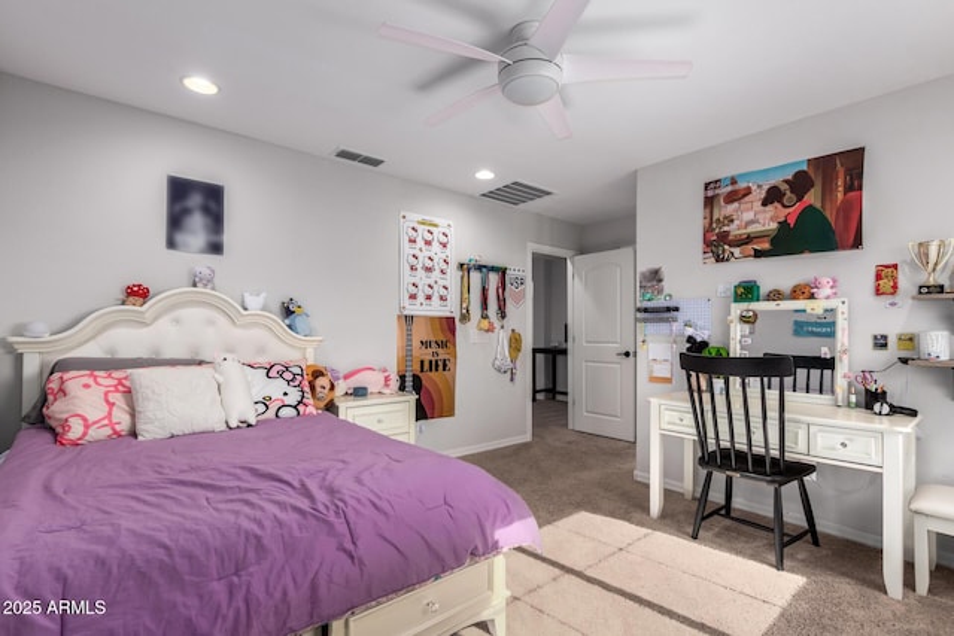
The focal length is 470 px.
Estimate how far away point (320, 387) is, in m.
3.11
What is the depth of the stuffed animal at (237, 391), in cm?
241.8
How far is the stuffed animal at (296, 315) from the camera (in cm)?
328.1
